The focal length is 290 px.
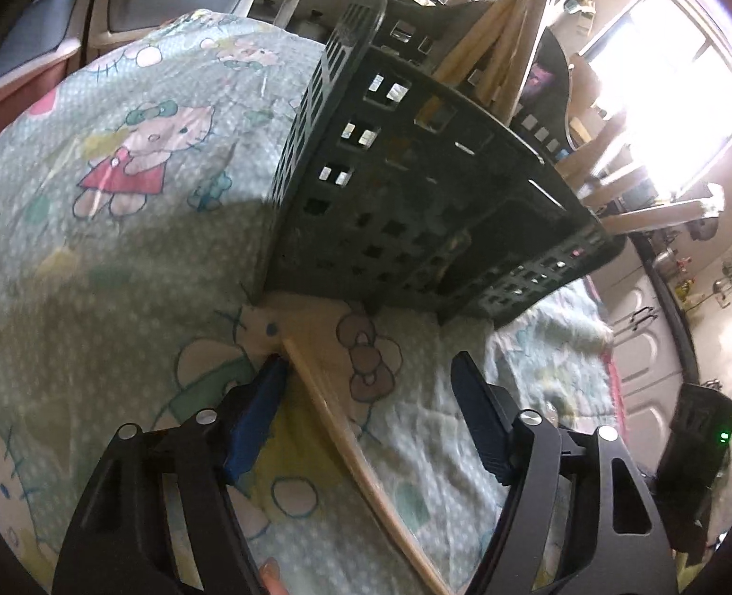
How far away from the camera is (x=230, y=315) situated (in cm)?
10.8

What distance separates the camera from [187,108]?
0.475 ft

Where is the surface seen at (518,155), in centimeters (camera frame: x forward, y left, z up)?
(6.9, -4.4, 4.1)

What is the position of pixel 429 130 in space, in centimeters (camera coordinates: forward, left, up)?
(6.3, -1.6, 4.1)

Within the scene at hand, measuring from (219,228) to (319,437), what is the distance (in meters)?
0.102

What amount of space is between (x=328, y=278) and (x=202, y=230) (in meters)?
0.064

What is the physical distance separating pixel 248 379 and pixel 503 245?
11.7cm

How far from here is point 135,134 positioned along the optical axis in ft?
0.377

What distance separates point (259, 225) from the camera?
0.441ft

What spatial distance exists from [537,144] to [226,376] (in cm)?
20.2

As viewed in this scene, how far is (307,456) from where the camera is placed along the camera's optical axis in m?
0.097

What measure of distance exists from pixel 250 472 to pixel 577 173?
8.99 inches

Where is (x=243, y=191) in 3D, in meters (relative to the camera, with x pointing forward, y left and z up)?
(0.137, 0.065, 0.056)

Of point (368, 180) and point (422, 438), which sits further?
point (422, 438)

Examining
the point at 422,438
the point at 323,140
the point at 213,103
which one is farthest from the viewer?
the point at 213,103

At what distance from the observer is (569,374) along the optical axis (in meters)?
0.229

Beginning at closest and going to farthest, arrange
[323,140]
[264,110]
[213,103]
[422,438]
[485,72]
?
[323,140] → [485,72] → [422,438] → [213,103] → [264,110]

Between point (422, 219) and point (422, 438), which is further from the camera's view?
point (422, 438)

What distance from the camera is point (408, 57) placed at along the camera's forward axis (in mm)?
93

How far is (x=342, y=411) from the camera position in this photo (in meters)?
0.113

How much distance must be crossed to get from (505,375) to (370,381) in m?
0.105

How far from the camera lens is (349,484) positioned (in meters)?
0.099

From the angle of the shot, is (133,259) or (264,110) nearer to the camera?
(133,259)
